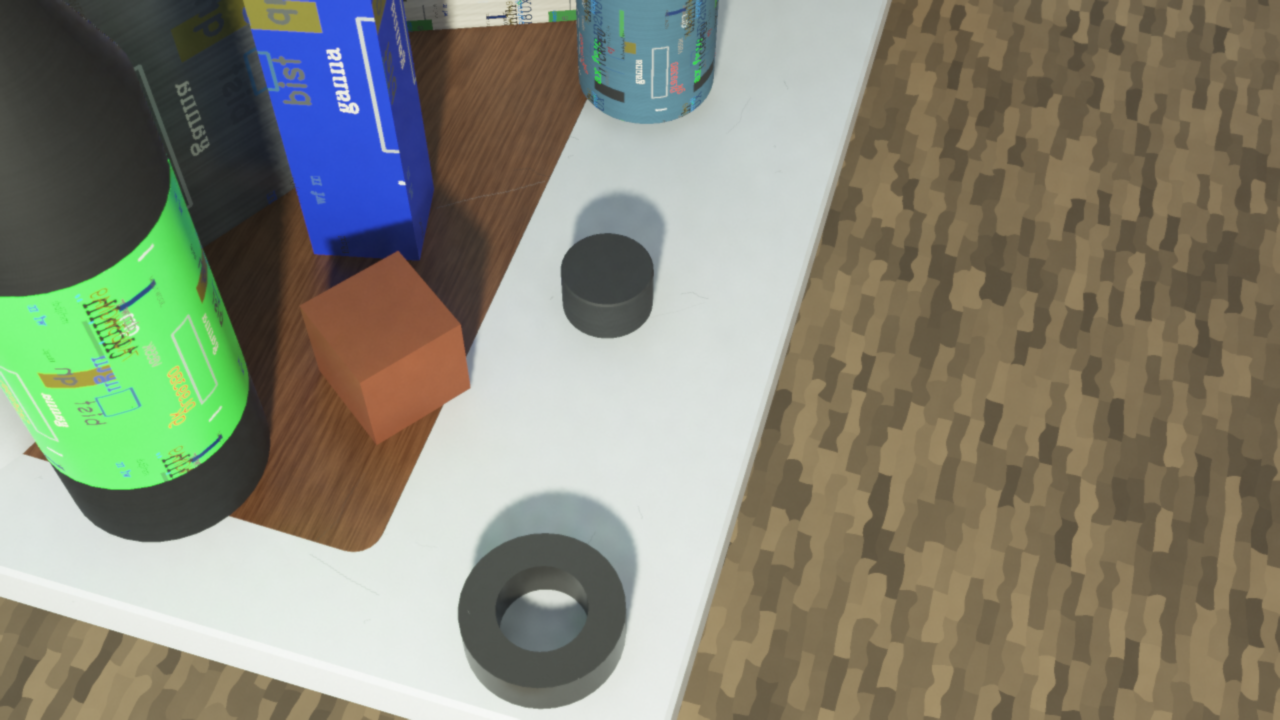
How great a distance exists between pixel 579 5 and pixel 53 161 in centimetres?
28.2

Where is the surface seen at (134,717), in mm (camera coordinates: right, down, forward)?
(-433, 306, 1279)

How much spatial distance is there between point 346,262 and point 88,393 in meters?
0.171

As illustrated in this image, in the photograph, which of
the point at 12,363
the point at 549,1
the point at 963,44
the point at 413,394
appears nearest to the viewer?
the point at 12,363

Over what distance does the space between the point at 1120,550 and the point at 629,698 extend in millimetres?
971

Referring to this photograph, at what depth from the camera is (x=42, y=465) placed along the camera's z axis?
565 mm

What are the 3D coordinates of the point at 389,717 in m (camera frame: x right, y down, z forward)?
(-0.215, 0.307, 1.281)

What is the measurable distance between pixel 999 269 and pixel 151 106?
114.8cm

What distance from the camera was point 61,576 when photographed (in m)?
0.539

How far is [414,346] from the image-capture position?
54.3 centimetres

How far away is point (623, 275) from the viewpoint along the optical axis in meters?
0.588

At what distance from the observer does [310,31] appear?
0.516 m

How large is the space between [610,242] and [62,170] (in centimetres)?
24.7

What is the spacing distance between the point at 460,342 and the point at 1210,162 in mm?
1307

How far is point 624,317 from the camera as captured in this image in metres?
0.588

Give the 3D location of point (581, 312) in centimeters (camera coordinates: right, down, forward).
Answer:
(-2.3, -1.9, 58.8)

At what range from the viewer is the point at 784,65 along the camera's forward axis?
2.251ft

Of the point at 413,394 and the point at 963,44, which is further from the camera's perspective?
the point at 963,44

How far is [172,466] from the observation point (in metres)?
0.510

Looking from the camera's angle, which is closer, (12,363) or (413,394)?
(12,363)

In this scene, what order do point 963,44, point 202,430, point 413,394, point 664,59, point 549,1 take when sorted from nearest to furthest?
point 202,430
point 413,394
point 664,59
point 549,1
point 963,44

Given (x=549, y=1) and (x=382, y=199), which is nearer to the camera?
(x=382, y=199)

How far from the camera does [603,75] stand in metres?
0.640
